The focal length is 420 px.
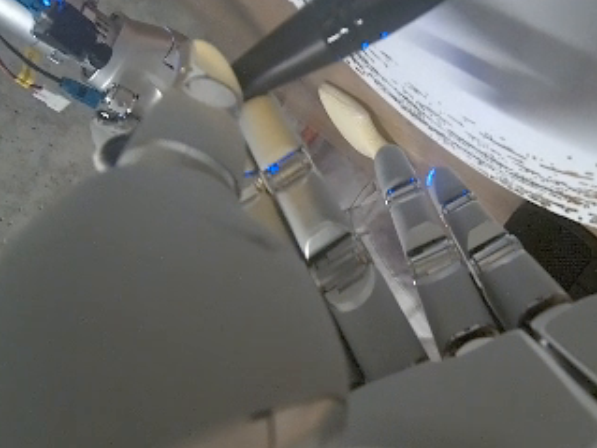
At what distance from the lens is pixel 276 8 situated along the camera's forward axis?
14.32 inches

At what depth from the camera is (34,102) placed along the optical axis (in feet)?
2.755

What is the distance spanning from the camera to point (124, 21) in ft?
1.263

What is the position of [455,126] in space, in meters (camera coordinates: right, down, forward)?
(0.086, -0.049, 0.221)

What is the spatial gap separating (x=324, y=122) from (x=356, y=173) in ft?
0.641

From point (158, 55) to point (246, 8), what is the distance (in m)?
0.102

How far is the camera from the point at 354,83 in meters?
0.360

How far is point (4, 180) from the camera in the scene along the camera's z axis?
34.54 inches

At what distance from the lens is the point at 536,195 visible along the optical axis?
196 millimetres

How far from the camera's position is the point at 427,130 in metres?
0.243

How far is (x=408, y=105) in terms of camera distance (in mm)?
244

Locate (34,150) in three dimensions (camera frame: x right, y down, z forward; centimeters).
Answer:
(-44.3, -11.2, 87.6)

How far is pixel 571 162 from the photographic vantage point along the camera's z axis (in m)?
0.148

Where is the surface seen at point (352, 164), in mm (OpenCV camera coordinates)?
(114, -109, 845)

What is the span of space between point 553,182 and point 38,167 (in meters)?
0.920
